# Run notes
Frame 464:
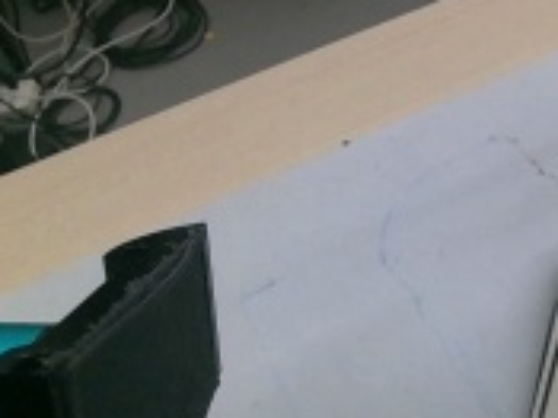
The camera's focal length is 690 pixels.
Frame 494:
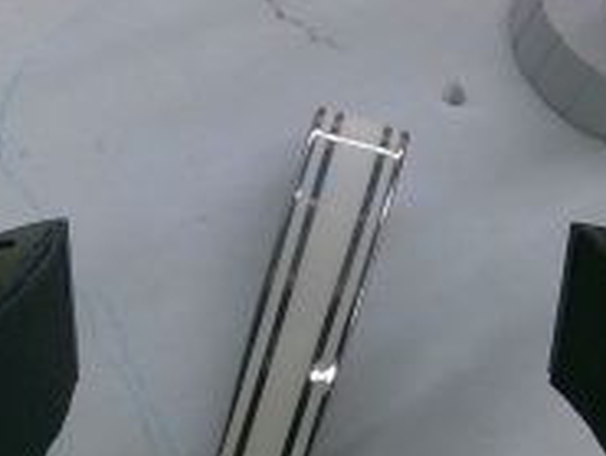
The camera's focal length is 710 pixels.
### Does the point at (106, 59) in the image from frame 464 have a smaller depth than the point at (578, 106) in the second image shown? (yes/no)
No.

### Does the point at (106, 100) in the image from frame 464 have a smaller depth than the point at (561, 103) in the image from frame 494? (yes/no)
No.

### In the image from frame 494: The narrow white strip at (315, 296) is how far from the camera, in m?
0.117 m.

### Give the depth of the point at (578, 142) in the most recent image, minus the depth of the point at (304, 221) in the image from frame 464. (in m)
-0.106 m.

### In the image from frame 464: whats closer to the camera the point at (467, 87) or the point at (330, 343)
The point at (330, 343).

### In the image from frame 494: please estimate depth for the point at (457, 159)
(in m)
0.154 m.

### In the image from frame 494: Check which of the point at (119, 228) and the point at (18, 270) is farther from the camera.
The point at (119, 228).

